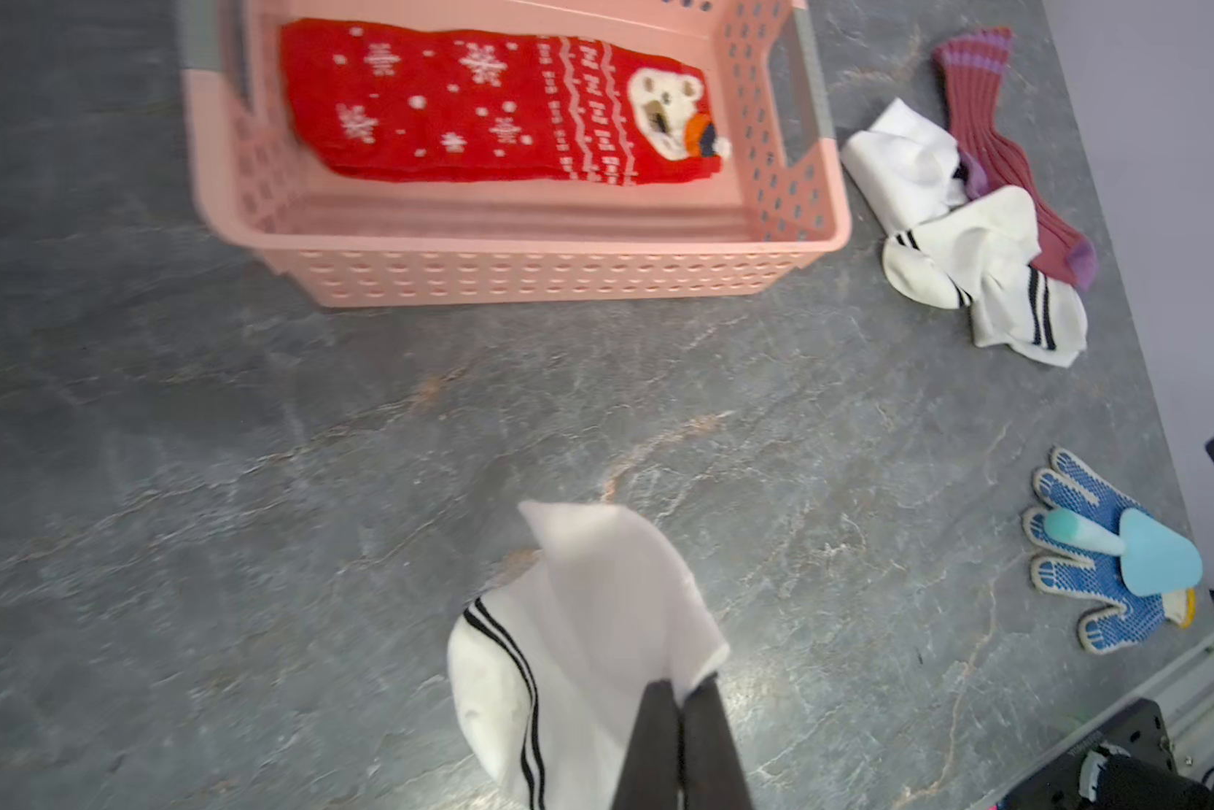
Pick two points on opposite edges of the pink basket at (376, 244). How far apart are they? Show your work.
Physical span ≈ 29.7 cm
Edges: (190, 153), (837, 153)
Span in pixels = 837 - 190 = 647 px
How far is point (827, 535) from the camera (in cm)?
34.5
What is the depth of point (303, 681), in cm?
23.2
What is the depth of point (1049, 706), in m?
0.396
